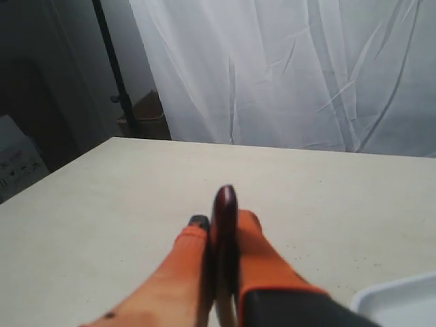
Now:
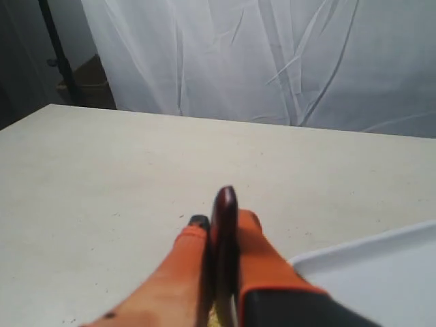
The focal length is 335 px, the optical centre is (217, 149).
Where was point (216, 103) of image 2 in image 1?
[268, 131]
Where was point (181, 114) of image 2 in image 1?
[233, 142]
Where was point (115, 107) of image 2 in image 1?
[170, 138]
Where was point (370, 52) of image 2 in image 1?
[431, 73]
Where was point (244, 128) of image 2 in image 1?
[299, 154]
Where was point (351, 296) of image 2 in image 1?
out of view
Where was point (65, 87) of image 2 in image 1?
[126, 121]
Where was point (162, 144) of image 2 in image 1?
[216, 170]
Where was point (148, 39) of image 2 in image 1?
[202, 73]
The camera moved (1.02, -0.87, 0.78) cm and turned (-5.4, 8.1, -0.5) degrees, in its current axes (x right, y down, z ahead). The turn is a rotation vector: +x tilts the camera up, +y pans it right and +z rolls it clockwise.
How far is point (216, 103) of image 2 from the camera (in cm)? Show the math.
In image 1: (268, 131)
Lens distortion: small
Corrected for the turn = (268, 131) rotated by (5.4, -8.1, 0.5) degrees = (221, 100)
Shift in x = 221 - 216 = 5 px, too small to triangulate
Estimated depth ~ 72.4 cm
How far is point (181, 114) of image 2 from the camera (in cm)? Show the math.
In image 1: (233, 142)
Lens distortion: small
Corrected for the turn = (233, 142) rotated by (5.4, -8.1, 0.5) degrees = (186, 110)
Shift in x = 186 - 181 = 5 px, too small to triangulate
Estimated depth ~ 77.5 cm
